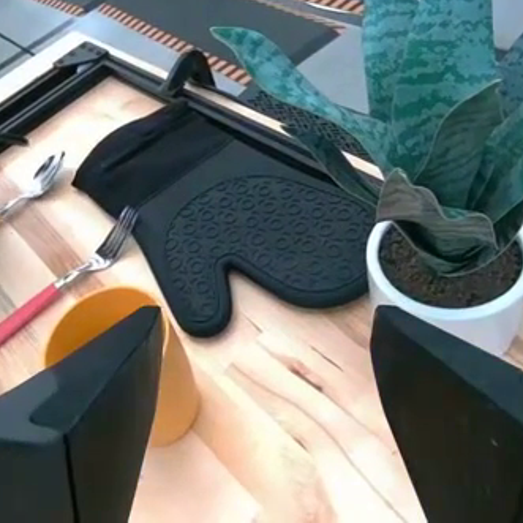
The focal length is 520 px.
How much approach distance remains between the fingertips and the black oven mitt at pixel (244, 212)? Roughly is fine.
approx. 34 cm
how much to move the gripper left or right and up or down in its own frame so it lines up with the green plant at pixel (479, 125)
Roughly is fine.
right by 10 cm, up by 3 cm
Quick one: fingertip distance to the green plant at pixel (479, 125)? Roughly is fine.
approx. 15 cm
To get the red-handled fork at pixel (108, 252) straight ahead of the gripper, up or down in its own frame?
down
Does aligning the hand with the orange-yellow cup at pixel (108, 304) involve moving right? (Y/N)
N
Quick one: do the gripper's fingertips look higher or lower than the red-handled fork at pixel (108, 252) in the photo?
lower
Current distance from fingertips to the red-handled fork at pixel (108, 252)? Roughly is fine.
approx. 39 cm
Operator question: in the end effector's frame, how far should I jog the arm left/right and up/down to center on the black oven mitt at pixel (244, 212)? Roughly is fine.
right by 1 cm, down by 8 cm
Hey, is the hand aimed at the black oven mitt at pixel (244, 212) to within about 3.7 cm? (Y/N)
N
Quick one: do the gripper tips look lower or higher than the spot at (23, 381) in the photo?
higher
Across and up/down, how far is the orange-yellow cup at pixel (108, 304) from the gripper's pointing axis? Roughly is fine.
left by 8 cm, down by 10 cm
